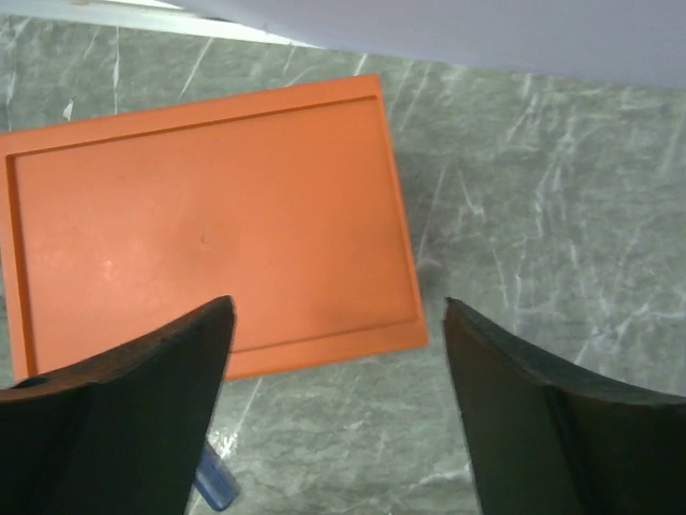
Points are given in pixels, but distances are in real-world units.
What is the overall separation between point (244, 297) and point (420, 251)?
19.9 centimetres

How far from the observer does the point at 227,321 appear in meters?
0.141

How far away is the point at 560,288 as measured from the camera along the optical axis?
1.281 ft

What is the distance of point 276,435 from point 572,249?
1.055 ft

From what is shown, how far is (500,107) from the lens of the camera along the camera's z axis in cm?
40.6

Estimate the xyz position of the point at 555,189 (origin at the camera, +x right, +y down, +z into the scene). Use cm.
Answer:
(19.5, -6.3, 39.9)

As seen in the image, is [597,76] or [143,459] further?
[597,76]

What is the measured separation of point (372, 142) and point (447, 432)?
0.270 metres

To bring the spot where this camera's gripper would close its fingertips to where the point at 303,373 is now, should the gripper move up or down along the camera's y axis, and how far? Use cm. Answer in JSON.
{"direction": "down", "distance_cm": 8.8}

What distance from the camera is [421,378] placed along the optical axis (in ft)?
1.247

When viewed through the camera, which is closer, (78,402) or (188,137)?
(78,402)

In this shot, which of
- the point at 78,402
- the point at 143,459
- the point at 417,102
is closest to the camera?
the point at 78,402

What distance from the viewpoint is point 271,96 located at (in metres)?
0.247

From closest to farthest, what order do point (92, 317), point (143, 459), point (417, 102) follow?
point (143, 459), point (92, 317), point (417, 102)

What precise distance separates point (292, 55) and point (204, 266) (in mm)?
261

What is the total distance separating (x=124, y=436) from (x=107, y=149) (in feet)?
0.705

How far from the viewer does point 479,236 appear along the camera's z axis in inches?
15.49

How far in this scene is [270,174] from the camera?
0.245m

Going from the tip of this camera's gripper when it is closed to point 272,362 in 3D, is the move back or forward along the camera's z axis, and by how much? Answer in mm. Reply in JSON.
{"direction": "forward", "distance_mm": 85}

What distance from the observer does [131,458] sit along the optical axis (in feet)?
0.267

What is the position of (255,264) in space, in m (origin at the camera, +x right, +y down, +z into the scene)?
(-0.055, 0.005, 0.240)

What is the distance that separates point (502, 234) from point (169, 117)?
0.968 ft

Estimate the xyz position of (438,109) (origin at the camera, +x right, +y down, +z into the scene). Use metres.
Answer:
(0.084, -0.139, 0.404)

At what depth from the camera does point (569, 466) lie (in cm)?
6.2

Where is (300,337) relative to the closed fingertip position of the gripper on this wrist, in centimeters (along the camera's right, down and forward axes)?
(-2.3, 2.8, 8.7)

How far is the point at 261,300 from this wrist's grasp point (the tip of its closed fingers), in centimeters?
10.0

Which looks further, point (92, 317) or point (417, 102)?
point (417, 102)
